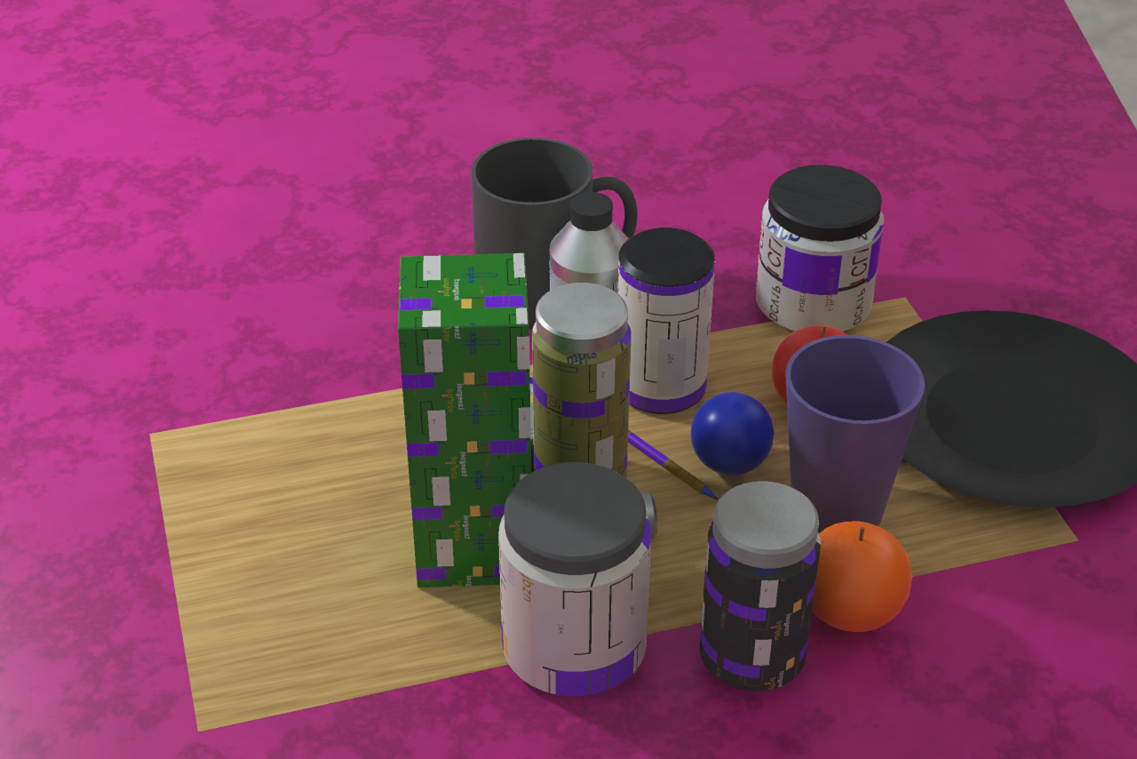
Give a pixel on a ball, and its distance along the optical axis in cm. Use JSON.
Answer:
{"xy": [732, 434], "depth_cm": 119.3}

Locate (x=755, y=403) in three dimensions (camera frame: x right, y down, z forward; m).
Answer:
(0.126, 0.016, 1.207)

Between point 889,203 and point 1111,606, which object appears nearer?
point 1111,606

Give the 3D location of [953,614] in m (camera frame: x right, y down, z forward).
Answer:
(0.244, 0.149, 1.132)

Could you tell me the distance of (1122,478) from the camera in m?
1.207

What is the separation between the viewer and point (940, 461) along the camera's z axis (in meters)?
1.224

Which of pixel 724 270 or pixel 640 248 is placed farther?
pixel 724 270

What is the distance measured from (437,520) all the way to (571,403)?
0.114 meters

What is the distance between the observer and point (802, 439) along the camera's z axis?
1135 mm

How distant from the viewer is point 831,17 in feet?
5.670

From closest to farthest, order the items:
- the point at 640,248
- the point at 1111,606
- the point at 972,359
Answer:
the point at 1111,606 < the point at 640,248 < the point at 972,359

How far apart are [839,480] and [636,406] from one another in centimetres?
19.1

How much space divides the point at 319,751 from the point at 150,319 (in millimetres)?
445

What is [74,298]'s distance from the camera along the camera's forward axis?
1.383 metres

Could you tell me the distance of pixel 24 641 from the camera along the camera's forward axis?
3.654ft

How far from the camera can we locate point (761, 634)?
104.4 cm

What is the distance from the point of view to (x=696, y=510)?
1.204 m

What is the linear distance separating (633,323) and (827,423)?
7.20 inches
